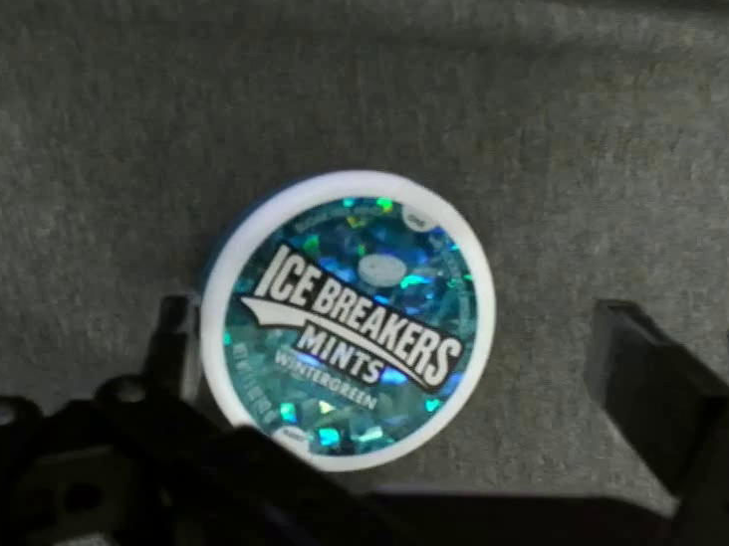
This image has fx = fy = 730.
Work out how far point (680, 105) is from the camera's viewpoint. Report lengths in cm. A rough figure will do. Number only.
24
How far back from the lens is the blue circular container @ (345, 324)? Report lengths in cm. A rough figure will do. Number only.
19
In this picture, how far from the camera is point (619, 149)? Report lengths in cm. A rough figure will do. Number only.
23
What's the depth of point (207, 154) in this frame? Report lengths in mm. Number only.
191
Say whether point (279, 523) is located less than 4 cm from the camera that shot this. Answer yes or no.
no
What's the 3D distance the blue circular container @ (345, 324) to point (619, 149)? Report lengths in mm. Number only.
105
